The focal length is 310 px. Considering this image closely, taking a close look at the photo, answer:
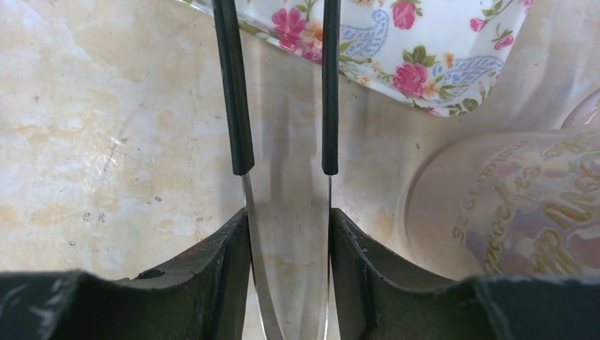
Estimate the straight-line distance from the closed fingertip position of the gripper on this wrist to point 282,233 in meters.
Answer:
0.013

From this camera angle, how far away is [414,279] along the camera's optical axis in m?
0.068

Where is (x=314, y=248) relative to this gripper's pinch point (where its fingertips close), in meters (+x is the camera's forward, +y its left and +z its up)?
(0.008, -0.011, -0.019)

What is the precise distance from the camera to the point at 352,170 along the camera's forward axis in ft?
0.508

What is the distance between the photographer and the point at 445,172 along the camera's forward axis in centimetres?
13.4

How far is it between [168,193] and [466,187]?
0.430ft

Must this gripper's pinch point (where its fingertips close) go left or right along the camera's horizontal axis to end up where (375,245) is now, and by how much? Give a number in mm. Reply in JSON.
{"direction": "right", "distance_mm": 28}

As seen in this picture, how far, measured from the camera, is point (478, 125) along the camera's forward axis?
15.8 cm

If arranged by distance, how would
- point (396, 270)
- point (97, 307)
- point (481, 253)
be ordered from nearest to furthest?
1. point (97, 307)
2. point (396, 270)
3. point (481, 253)

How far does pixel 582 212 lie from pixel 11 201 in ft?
0.705

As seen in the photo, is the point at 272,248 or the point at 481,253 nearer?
the point at 481,253

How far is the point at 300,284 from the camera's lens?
15.8 centimetres

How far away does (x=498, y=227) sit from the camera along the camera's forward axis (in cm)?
9.3

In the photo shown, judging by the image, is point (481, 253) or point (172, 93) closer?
point (481, 253)

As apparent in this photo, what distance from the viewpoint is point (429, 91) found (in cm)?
15.1

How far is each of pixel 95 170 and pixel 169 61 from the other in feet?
0.205

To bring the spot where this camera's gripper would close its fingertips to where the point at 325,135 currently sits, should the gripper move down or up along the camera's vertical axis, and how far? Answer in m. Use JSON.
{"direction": "up", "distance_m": 0.037}

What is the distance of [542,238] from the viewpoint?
0.078 meters

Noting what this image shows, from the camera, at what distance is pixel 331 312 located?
0.161 metres

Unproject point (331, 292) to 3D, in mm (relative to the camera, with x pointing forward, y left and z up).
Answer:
(160, -16, -63)

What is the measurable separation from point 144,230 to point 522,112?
0.665 ft

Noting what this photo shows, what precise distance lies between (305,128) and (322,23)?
5.0 cm

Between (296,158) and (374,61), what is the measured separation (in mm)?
60

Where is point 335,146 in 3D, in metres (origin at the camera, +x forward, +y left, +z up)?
(0.142, -0.016, 0.012)

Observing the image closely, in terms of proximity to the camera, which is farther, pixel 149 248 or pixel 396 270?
pixel 149 248

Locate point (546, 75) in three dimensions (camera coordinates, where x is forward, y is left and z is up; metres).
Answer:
(0.159, -0.129, 0.051)

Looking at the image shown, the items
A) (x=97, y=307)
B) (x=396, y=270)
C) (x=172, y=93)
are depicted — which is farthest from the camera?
(x=172, y=93)
